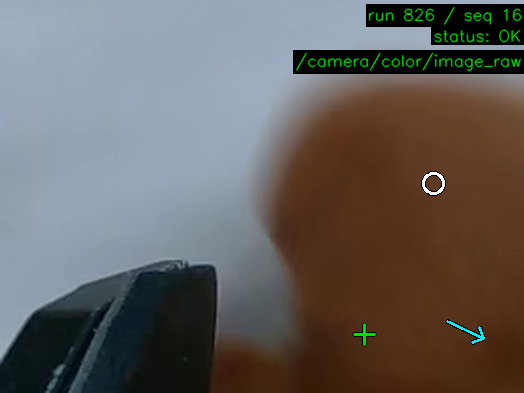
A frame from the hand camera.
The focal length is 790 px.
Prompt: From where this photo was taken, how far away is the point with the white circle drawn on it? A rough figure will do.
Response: 11 cm.

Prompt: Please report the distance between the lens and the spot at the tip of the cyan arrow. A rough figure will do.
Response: 10 cm.

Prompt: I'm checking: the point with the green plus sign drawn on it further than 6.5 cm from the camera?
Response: Yes.

